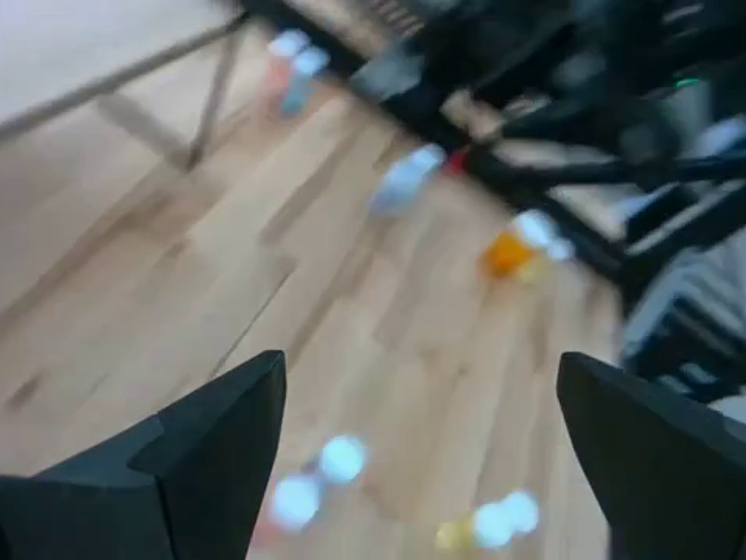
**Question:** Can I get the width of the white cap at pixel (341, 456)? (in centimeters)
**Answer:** About 3.0cm.

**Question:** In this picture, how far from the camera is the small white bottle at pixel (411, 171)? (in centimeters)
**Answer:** Around 49.1cm.

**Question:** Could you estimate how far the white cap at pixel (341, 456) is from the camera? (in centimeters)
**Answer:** It's about 30.2cm away.

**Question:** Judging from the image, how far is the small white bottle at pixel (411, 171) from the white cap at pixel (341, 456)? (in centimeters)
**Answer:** They're about 29.0cm apart.

